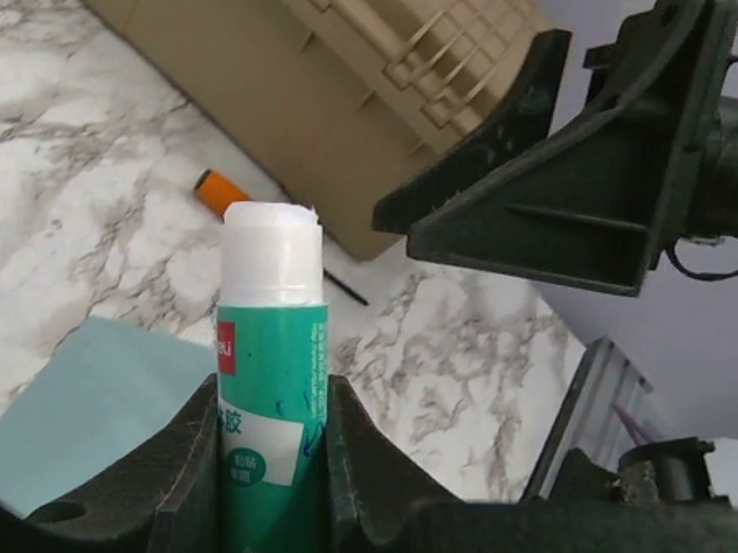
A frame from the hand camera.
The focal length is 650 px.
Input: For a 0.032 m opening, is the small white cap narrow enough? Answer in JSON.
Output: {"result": true}
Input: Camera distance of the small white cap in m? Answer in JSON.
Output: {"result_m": 0.107}
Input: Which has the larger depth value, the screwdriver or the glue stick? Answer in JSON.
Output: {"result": "screwdriver"}
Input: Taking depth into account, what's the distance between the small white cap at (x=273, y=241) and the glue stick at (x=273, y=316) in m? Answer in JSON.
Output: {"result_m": 0.012}
